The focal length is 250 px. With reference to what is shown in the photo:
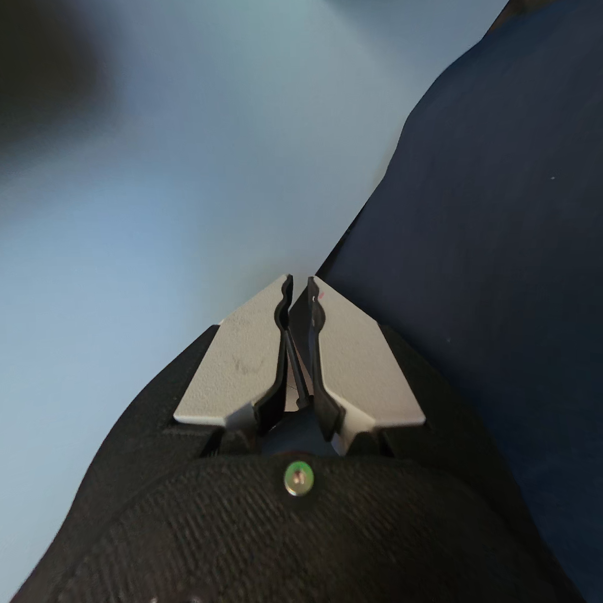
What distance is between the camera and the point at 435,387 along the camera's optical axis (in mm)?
72

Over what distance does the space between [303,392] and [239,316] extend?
108 mm

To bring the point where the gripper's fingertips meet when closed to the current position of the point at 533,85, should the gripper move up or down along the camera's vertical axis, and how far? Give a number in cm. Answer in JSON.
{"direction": "up", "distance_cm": 7.5}

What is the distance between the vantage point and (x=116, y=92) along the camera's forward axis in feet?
0.401

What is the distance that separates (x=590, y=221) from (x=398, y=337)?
0.064m

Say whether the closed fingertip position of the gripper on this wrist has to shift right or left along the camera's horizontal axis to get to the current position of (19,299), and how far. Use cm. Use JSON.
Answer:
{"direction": "left", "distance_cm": 14.3}

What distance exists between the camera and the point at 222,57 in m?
0.132

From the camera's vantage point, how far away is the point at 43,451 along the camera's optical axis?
14.8cm

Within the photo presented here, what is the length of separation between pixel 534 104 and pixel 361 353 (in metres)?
0.122

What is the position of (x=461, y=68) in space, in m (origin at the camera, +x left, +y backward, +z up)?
(-0.099, -0.157, 0.144)

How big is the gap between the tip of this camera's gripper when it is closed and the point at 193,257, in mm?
65

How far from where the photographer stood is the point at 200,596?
3.7 centimetres

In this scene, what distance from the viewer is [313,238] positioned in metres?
0.172

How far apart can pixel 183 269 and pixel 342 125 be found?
134 mm

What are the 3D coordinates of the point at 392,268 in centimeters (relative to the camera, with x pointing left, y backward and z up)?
(-4.8, -13.4, 1.8)

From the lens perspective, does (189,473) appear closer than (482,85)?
Yes

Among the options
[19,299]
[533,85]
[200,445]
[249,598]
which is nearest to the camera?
[249,598]

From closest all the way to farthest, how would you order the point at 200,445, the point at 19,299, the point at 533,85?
the point at 200,445
the point at 533,85
the point at 19,299

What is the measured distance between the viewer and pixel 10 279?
125 mm

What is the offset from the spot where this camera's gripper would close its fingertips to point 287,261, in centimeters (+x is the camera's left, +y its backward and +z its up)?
(0.9, -1.8, 1.2)

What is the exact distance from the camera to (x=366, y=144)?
0.169 metres

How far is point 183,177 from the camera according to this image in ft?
0.458

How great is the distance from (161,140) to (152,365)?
128mm

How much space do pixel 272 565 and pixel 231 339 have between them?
2.35 inches

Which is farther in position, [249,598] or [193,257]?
[193,257]

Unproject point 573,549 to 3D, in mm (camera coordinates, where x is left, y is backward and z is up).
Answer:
(-65, -61, -59)
